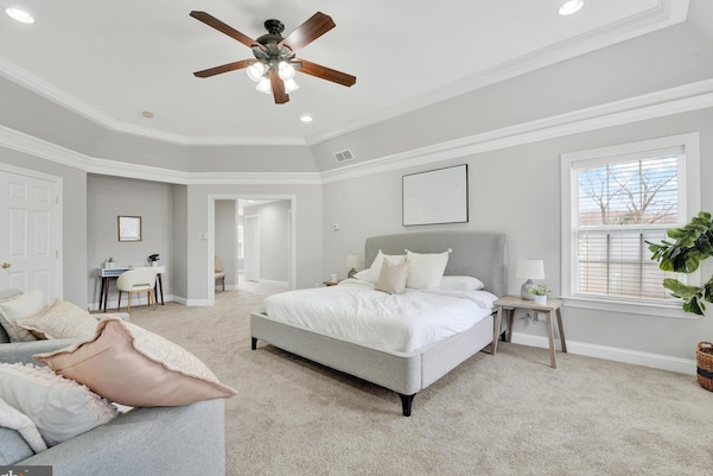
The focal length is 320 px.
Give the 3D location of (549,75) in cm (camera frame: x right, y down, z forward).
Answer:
(183, -154, 312)

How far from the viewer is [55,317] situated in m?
1.83

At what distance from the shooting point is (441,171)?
440 centimetres

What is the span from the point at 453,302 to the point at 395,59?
235cm

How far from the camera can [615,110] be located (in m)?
3.16

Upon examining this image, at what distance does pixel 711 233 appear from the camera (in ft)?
8.05

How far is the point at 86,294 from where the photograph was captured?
193 inches

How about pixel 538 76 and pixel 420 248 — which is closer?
pixel 538 76

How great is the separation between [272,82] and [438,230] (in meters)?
2.81

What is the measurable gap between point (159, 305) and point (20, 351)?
198 inches

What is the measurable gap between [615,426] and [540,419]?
0.43 meters

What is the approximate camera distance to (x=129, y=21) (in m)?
2.49

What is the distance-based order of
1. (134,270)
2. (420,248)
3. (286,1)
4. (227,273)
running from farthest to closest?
(227,273)
(134,270)
(420,248)
(286,1)

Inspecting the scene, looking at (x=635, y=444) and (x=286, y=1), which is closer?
(x=635, y=444)

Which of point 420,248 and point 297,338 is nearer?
point 297,338

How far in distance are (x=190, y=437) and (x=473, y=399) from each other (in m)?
2.01

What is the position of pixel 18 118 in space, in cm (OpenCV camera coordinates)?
(-382, -135, 360)

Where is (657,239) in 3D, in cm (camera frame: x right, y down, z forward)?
(283, 1, 311)

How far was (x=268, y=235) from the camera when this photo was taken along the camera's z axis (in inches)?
370

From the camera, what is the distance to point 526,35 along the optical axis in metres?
2.71

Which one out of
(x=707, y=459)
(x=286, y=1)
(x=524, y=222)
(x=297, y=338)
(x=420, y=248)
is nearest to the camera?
(x=707, y=459)

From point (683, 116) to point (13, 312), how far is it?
5.11 m

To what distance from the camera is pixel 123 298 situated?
599 cm
